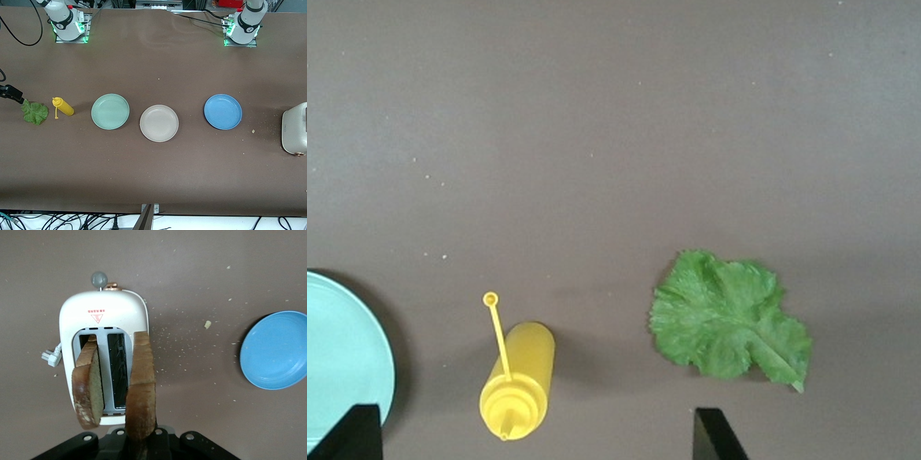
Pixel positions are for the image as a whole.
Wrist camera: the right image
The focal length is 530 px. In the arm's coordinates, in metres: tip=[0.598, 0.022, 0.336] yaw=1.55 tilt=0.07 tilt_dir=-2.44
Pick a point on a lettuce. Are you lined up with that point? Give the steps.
Lettuce: at (730, 319)
Spot straight below the gripper: (581, 267)
Gap right in the image ≈ 0.138 m
Gap up in the image ≈ -0.047 m
Image right, in the arm's axes = (cos(yaw), sin(yaw)) = (cos(1.55), sin(1.55)) = (0.021, 1.000)
Image up, in the arm's axes = (-sin(yaw), cos(yaw)) = (-1.000, 0.021)
Move = gap right * image right + gap up * image up = 0.138 * (0.021, 1.000) + (-0.047) * (-1.000, 0.021) = (0.050, 0.137) m
Target = tip + move = (0.598, 0.022) + (0.050, 0.137) = (0.648, 0.159) m
Length of the move = sqrt(0.050^2 + 0.137^2) = 0.146 m
Lined up (within 0.02 m)? 0.146 >= 0.02, so no
